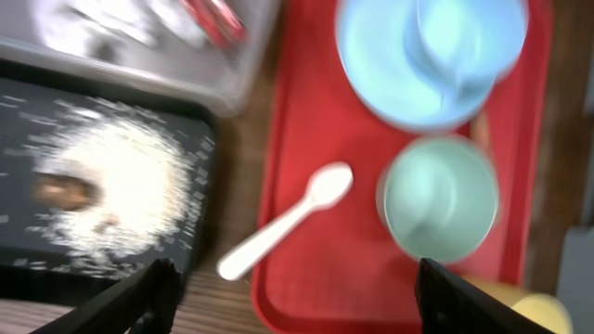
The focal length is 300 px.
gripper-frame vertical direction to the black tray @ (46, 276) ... down
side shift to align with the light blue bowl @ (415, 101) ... right by 5.0 in
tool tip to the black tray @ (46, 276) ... 11.6 in
